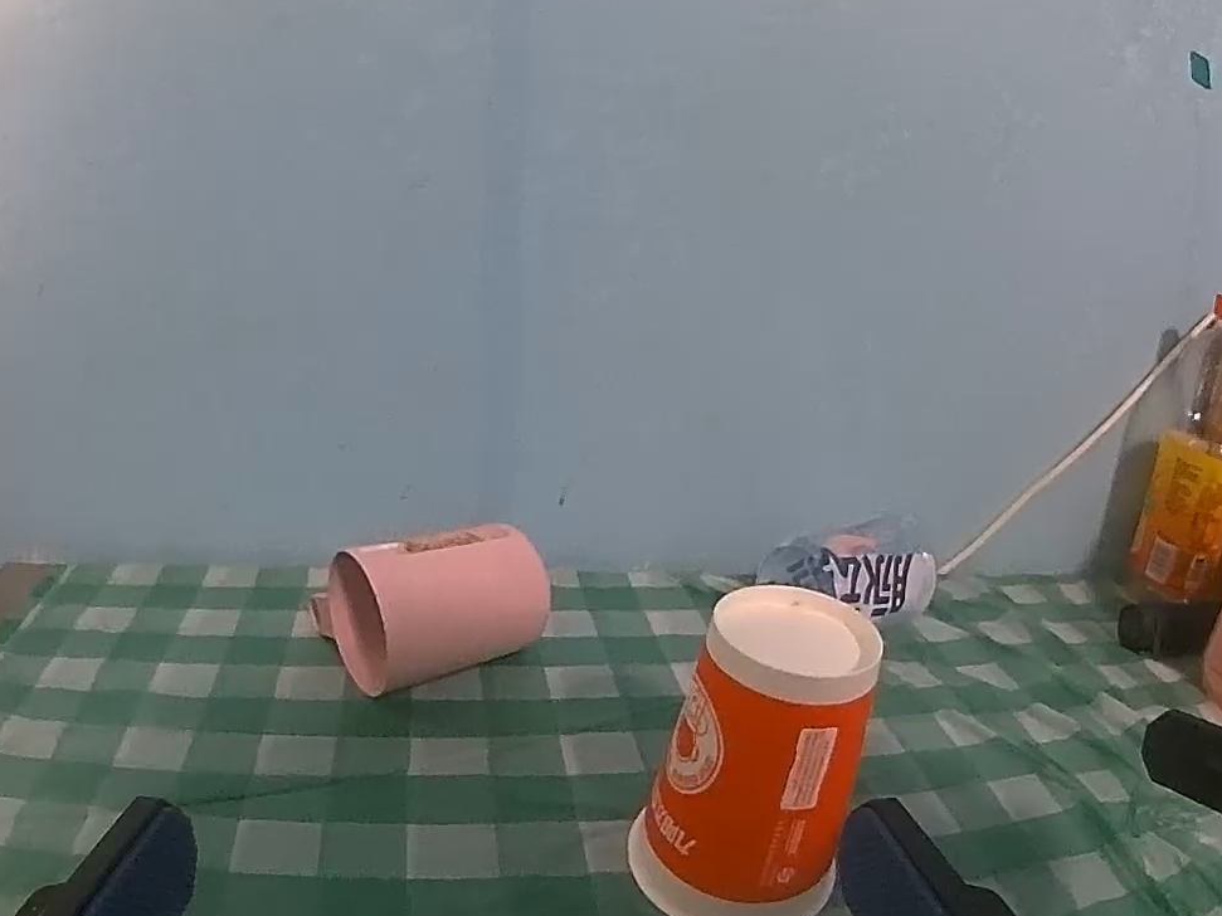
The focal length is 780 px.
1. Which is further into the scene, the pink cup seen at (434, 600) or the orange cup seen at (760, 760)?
In this photo, of the pink cup seen at (434, 600) and the orange cup seen at (760, 760), the more distant one is the pink cup.
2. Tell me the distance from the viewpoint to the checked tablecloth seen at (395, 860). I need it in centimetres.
The distance from the camera to the checked tablecloth seen at (395, 860) is 28.6cm.
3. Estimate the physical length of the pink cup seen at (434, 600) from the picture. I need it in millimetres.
From one end to the other, the pink cup seen at (434, 600) is roughly 126mm.
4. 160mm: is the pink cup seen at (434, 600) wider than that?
No
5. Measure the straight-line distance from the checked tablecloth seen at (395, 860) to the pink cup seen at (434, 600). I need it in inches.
The distance separating the checked tablecloth seen at (395, 860) and the pink cup seen at (434, 600) is roughly 4.9in.
